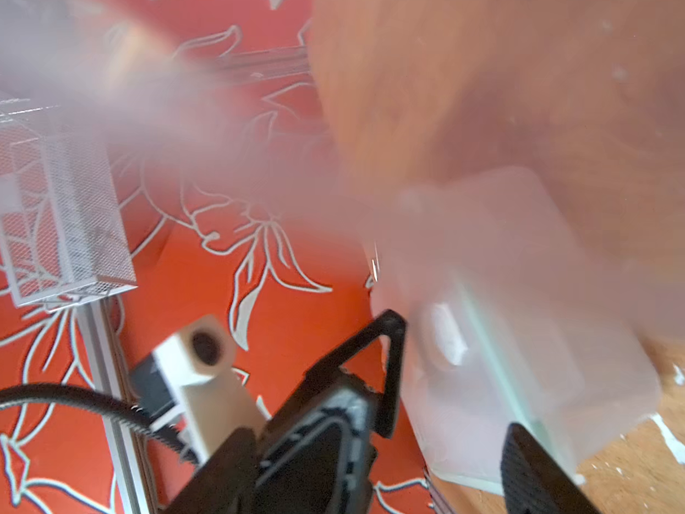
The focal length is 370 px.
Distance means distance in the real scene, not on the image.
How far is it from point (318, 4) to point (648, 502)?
22.52 inches

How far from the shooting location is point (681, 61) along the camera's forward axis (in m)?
0.110

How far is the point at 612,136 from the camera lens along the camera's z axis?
0.141 m

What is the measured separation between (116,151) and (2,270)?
9.02 inches

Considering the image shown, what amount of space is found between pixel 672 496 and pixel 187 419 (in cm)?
24.2

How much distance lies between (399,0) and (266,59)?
1.475ft

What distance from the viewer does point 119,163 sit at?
649mm

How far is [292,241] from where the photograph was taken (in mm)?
675

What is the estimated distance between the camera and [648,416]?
152mm

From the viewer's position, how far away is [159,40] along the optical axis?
1.893 ft

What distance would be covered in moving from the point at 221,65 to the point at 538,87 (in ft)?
2.033

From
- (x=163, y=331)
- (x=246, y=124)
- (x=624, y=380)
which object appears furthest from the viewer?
(x=246, y=124)

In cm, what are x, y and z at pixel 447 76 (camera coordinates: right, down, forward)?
(7.4, -11.9, 24.8)

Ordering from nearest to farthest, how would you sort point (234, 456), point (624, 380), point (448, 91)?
point (234, 456), point (624, 380), point (448, 91)

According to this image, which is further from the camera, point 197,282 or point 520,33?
point 197,282

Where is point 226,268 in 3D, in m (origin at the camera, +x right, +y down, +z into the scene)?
(-0.194, 0.016, 0.657)

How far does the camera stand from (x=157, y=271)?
64.2 centimetres

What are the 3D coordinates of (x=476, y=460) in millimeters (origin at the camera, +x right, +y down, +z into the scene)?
(70, 98, 192)

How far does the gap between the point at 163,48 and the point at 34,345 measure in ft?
1.510

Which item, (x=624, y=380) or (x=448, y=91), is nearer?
(x=624, y=380)

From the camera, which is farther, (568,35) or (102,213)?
(102,213)

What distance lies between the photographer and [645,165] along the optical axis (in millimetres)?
131

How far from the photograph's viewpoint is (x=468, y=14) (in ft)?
0.680
